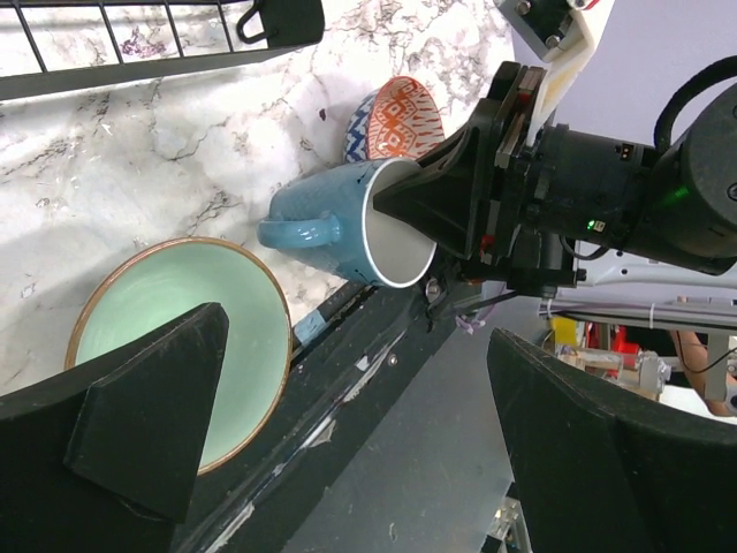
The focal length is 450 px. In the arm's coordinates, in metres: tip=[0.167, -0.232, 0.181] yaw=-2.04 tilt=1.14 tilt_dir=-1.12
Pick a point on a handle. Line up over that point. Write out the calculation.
Handle: at (278, 235)
Spot straight below the gripper: (122, 305)
Offset right in the picture ≈ 0.053 m
Offset up in the picture ≈ 0.038 m
Picture right, in the arm's axes = (cos(yaw), sin(yaw)) = (cos(-2.04), sin(-2.04)) = (-0.452, -0.892)
Picture up, in the arm's axes = (-sin(yaw), cos(yaw)) = (0.892, -0.452)
Move = offset right · picture right + offset up · picture up = 0.053 · (-0.452, -0.892) + 0.038 · (0.892, -0.452) = (0.010, -0.064) m
New position = tip + move = (0.167, -0.232) + (0.010, -0.064) = (0.177, -0.296) m
Length of the move = √(0.010² + (-0.064)²) = 0.065 m
Lined up already (within 0.02 m)? 0.065 ≥ 0.02, so no
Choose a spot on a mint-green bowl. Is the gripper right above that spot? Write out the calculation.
Mint-green bowl: at (182, 273)
Spot straight below the gripper: (122, 305)
Offset right in the picture ≈ 0.017 m
Offset up in the picture ≈ 0.018 m
Picture right, in the arm's axes = (cos(yaw), sin(yaw)) = (cos(-2.04), sin(-2.04)) = (-0.452, -0.892)
Picture up, in the arm's axes = (-sin(yaw), cos(yaw)) = (0.892, -0.452)
Move = offset right · picture right + offset up · picture up = 0.017 · (-0.452, -0.892) + 0.018 · (0.892, -0.452) = (0.008, -0.023) m
New position = tip + move = (0.167, -0.232) + (0.008, -0.023) = (0.175, -0.255) m
Length of the move = √(0.008² + (-0.023)²) = 0.024 m
Lined up (within 0.02 m)? 0.024 ≥ 0.02, so no
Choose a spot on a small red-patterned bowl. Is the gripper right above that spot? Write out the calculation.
Small red-patterned bowl: at (395, 123)
Spot straight below the gripper: (122, 305)
Offset right in the picture ≈ 0.233 m
Offset up in the picture ≈ 0.146 m
Picture right, in the arm's axes = (cos(yaw), sin(yaw)) = (cos(-2.04), sin(-2.04)) = (-0.452, -0.892)
Picture up, in the arm's axes = (-sin(yaw), cos(yaw)) = (0.892, -0.452)
Move = offset right · picture right + offset up · picture up = 0.233 · (-0.452, -0.892) + 0.146 · (0.892, -0.452) = (0.025, -0.274) m
New position = tip + move = (0.167, -0.232) + (0.025, -0.274) = (0.192, -0.506) m
Length of the move = √(0.025² + (-0.274)²) = 0.275 m
Lined up (within 0.02 m)? 0.275 ≥ 0.02, so no
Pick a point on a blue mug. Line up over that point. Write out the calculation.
Blue mug: at (324, 221)
Spot straight below the gripper: (122, 305)
Offset right in the picture ≈ 0.074 m
Offset up in the picture ≈ 0.046 m
Picture right, in the arm's axes = (cos(yaw), sin(yaw)) = (cos(-2.04), sin(-2.04)) = (-0.452, -0.892)
Picture up, in the arm's axes = (-sin(yaw), cos(yaw)) = (0.892, -0.452)
Move = offset right · picture right + offset up · picture up = 0.074 · (-0.452, -0.892) + 0.046 · (0.892, -0.452) = (0.008, -0.087) m
New position = tip + move = (0.167, -0.232) + (0.008, -0.087) = (0.175, -0.319) m
Length of the move = √(0.008² + (-0.087)²) = 0.087 m
Lined up already (within 0.02 m)? 0.087 ≥ 0.02, so no
